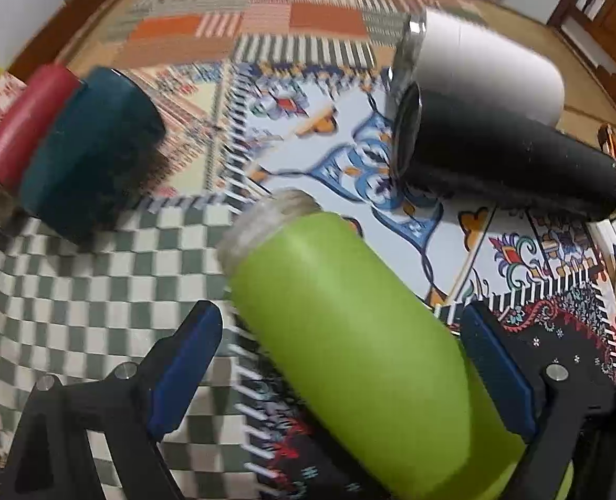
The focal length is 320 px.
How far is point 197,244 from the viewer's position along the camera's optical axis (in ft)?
0.573

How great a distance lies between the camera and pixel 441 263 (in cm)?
18.0

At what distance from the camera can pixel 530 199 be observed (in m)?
0.178

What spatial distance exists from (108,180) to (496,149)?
0.713 feet

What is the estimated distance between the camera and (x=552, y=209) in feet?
0.620

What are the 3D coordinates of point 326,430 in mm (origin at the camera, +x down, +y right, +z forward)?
(87, 7, 137)

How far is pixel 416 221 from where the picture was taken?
191mm

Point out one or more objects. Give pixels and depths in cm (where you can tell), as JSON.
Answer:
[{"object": "dark teal cup", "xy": [94, 153], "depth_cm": 13.3}, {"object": "black bottle", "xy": [503, 159], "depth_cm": 15.6}, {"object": "green cup", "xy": [377, 345], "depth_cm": 10.0}, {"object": "patterned cloth", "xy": [94, 293], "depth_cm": 15.6}, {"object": "white cup", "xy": [488, 75], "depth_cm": 16.9}, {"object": "red bottle", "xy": [20, 130]}]

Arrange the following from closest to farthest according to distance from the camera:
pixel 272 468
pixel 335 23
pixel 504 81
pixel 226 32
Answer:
pixel 272 468
pixel 504 81
pixel 226 32
pixel 335 23

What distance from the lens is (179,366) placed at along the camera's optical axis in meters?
0.083

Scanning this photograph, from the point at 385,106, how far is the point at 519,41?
1.033m

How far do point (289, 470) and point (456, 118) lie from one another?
199 millimetres

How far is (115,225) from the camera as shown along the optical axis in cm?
17.5

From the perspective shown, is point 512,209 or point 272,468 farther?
point 512,209

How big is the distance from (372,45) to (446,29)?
51.2 centimetres

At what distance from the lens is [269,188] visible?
194 millimetres

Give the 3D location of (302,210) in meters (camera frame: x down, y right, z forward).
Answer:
(-0.015, -0.002, 0.123)

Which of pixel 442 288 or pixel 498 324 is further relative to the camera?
pixel 442 288
